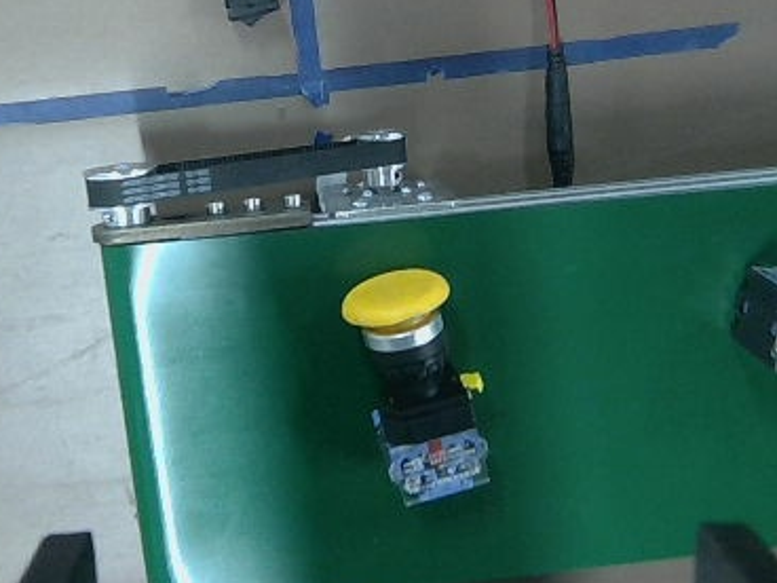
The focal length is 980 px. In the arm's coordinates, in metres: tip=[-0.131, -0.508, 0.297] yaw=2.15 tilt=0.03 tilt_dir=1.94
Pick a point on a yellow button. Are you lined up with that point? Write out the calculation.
Yellow button: at (393, 298)
Where the gripper would land: (332, 287)
Gap right in the image ≈ 0.022 m
Gap up in the image ≈ -0.003 m
Image right, in the arm's axes = (cos(yaw), sin(yaw)) = (cos(2.15), sin(2.15)) = (-0.547, 0.837)
Image up, in the arm's axes = (-sin(yaw), cos(yaw)) = (-0.837, -0.547)
Move = gap right · image right + gap up · image up = 0.022 · (-0.547, 0.837) + (-0.003) · (-0.837, -0.547) = (-0.010, 0.020) m
Goal = tip + move = (-0.131, -0.508) + (-0.010, 0.020) = (-0.141, -0.488) m
Distance to move = √((-0.010)² + 0.020²) = 0.022 m
Lined up (within 0.02 m)? 0.022 ≥ 0.02, so no
